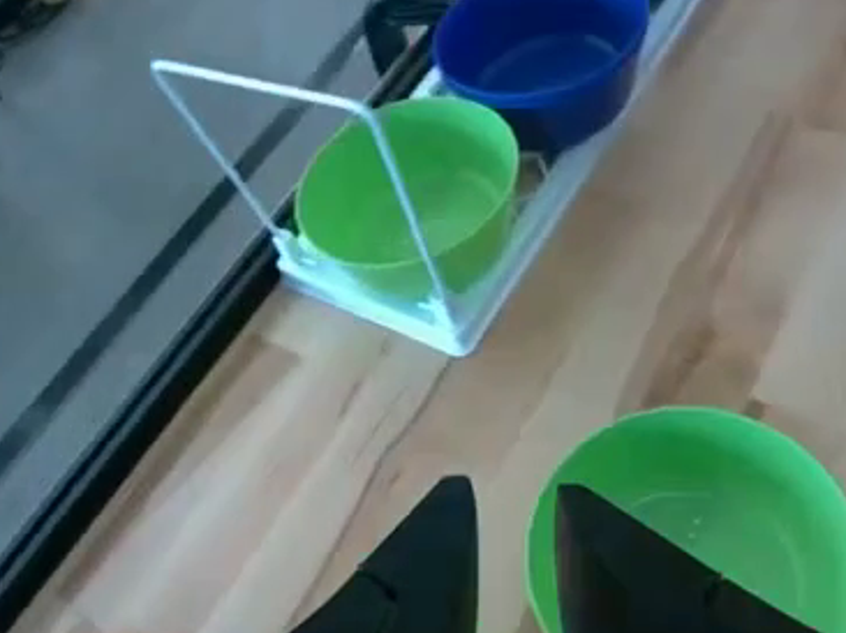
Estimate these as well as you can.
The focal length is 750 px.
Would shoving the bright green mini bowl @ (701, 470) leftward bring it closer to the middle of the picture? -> yes
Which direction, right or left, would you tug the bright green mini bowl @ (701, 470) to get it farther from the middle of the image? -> right
